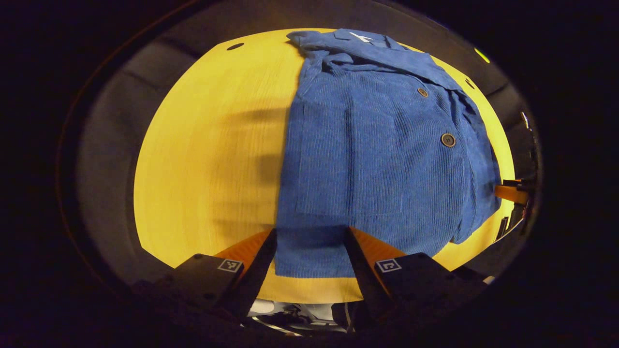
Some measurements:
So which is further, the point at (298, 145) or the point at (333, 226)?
The point at (298, 145) is deeper.
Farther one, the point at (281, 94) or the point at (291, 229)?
The point at (281, 94) is further away.
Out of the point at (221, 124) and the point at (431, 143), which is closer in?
The point at (431, 143), it seems.
